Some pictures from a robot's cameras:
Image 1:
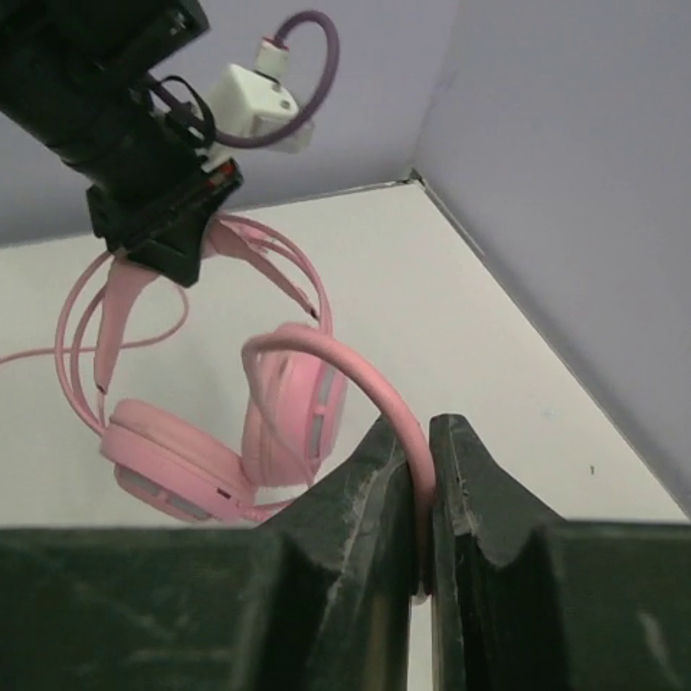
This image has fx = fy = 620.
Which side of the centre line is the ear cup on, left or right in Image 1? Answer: left
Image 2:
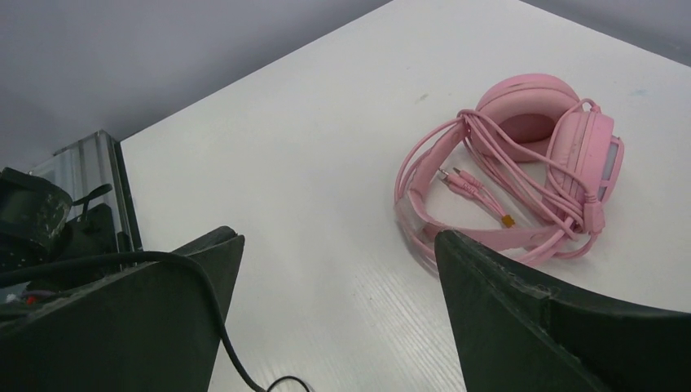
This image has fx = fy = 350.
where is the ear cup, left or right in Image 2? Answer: right
